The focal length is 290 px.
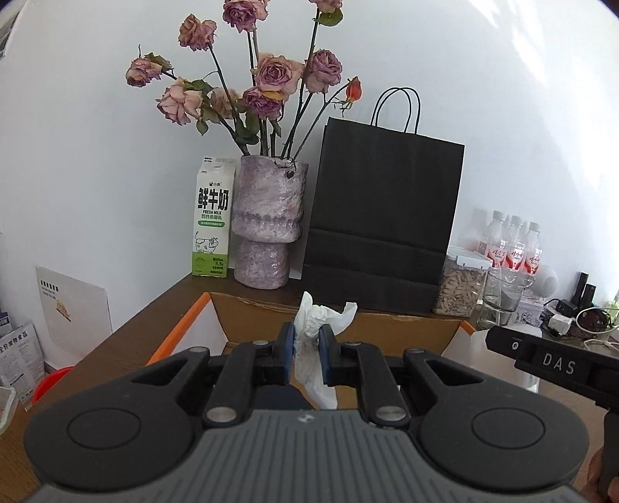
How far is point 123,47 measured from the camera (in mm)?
516

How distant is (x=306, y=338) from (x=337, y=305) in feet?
1.286

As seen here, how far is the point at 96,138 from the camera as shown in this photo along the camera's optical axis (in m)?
0.595

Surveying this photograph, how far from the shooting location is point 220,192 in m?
0.519

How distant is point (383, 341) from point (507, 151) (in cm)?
54.9

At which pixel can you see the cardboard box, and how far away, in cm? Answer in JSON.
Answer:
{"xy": [406, 329], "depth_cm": 34.1}

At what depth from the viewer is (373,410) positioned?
0.060 m

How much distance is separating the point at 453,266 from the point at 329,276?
0.785 ft

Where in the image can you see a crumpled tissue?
(313, 321)

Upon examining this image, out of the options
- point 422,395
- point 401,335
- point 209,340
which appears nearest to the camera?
point 422,395

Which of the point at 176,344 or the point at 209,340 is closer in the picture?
the point at 176,344

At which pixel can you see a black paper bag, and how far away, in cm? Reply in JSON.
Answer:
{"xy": [383, 217], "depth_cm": 49.3}

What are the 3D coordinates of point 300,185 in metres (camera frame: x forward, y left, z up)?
(0.506, 0.012, 0.130)

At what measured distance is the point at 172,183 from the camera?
61.6cm

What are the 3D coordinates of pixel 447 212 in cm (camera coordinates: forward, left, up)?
(46.5, -24.7, 8.1)

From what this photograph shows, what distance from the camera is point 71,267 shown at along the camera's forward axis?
711 mm

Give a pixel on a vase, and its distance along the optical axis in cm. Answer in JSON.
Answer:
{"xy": [267, 228], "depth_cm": 49.7}

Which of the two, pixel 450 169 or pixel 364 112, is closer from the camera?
pixel 450 169

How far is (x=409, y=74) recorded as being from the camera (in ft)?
1.663

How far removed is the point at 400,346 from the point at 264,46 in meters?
0.644

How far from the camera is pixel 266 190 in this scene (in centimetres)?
48.0
